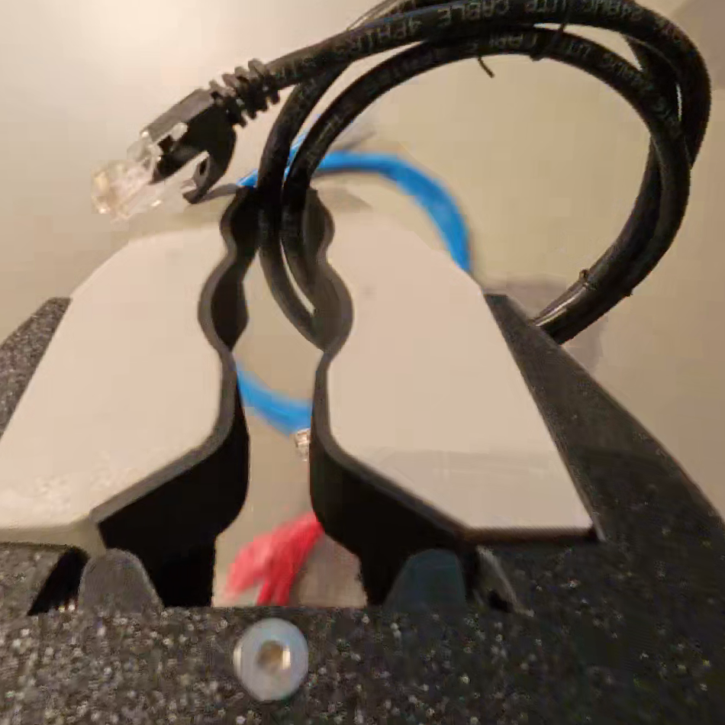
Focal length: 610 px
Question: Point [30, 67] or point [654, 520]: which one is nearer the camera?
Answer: point [654, 520]

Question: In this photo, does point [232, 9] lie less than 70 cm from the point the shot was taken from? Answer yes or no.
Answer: yes

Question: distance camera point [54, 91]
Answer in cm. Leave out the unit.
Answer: 31.3

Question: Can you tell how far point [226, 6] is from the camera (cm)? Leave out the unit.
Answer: 30.3

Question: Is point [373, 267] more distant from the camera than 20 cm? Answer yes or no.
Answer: no

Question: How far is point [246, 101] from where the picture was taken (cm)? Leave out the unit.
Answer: 10.4

